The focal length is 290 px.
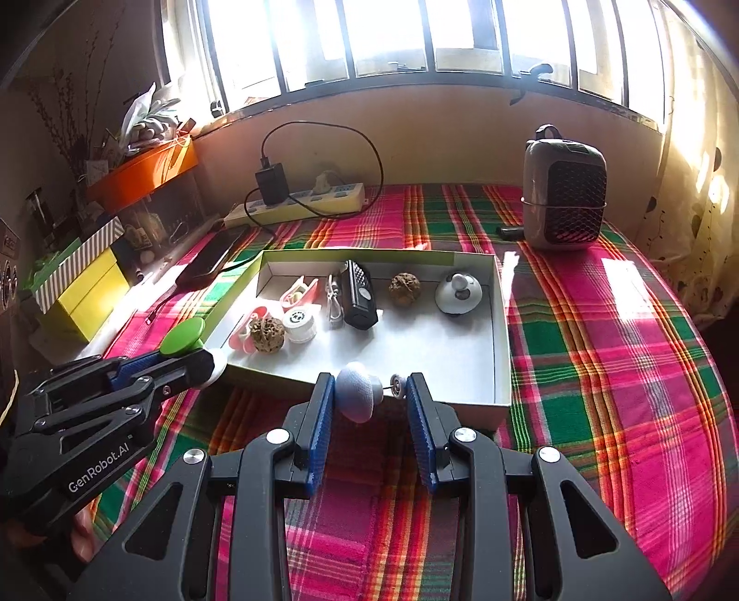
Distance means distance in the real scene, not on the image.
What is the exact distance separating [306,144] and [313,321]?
412mm

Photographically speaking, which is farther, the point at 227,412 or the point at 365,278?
the point at 365,278

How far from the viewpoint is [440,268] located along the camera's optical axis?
0.834 feet

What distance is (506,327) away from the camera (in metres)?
0.172

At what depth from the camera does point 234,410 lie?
0.639 feet

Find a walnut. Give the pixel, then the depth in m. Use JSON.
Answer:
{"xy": [267, 334], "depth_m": 0.212}

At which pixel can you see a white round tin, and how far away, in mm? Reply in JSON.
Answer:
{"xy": [300, 323], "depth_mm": 226}

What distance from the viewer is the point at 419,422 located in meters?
0.089

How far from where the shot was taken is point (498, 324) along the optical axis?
0.197m

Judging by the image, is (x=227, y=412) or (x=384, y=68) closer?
(x=227, y=412)

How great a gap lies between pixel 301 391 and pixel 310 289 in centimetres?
11.3

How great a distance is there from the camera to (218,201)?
573 millimetres

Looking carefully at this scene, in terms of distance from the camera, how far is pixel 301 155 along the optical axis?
1.608ft

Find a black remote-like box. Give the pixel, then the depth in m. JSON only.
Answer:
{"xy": [358, 293], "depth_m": 0.231}

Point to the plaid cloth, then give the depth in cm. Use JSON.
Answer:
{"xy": [600, 370], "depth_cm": 16.4}

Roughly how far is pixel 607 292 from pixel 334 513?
1.051ft

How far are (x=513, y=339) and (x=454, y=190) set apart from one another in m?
0.344

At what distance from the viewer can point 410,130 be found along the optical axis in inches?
16.95

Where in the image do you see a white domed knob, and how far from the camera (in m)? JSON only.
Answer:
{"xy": [458, 292], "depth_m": 0.225}

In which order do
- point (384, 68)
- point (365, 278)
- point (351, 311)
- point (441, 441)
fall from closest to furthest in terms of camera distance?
point (441, 441), point (351, 311), point (365, 278), point (384, 68)

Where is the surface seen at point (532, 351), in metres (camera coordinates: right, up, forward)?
(0.130, -0.032, 0.196)

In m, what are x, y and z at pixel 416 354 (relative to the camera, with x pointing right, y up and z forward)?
(0.037, -0.033, 0.211)
